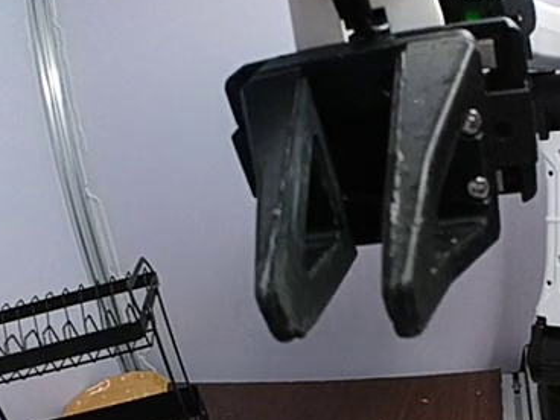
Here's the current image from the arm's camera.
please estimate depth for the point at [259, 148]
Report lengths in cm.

13 cm

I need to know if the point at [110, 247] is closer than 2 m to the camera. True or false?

true

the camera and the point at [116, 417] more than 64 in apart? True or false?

false

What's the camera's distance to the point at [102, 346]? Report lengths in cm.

44 cm

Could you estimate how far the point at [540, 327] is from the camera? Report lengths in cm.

44 cm

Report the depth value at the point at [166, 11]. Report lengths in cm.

78 cm

